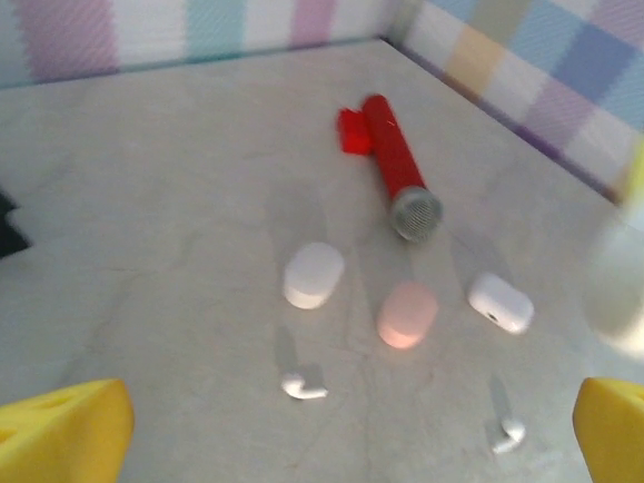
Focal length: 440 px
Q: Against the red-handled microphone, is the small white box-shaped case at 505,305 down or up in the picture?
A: down
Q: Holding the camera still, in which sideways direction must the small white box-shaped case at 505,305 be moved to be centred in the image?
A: left
